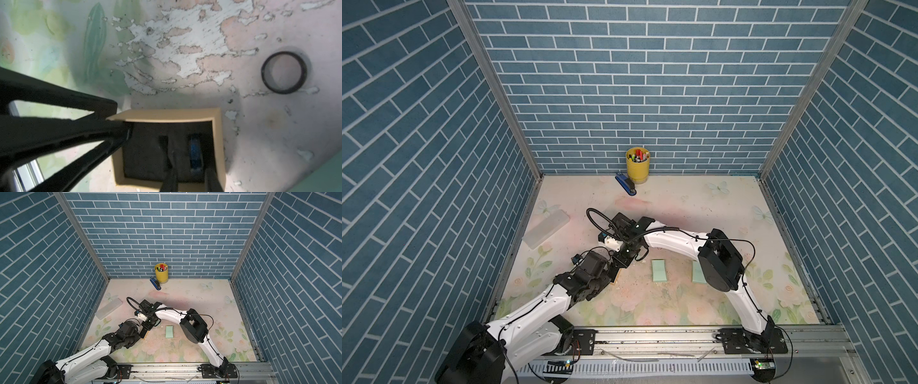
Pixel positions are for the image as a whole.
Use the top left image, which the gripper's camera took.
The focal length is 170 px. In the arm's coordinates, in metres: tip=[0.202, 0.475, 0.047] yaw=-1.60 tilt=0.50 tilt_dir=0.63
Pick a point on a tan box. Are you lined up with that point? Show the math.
Tan box: pixel (218, 147)
Spot straight below the gripper: (198, 155)
Gap right in the picture ≈ 0.014 m
Gap up in the picture ≈ 0.008 m
Picture right, in the arm's axes = (cos(yaw), sin(yaw)) = (cos(-1.60), sin(-1.60)) = (-0.029, -1.000)
Picture up, in the arm's axes = (-sin(yaw), cos(yaw)) = (1.000, -0.029)
Move = gap right × picture right + gap up × picture up = 0.014 × (-0.029, -1.000) + 0.008 × (1.000, -0.029) = (0.008, -0.014) m
Target = tip + move = (0.202, 0.475) + (0.008, -0.014) = (0.210, 0.461) m
Length of the move = √(0.008² + (-0.014)²) = 0.016 m
Lined up (within 0.02 m)? 0.016 < 0.02, so yes
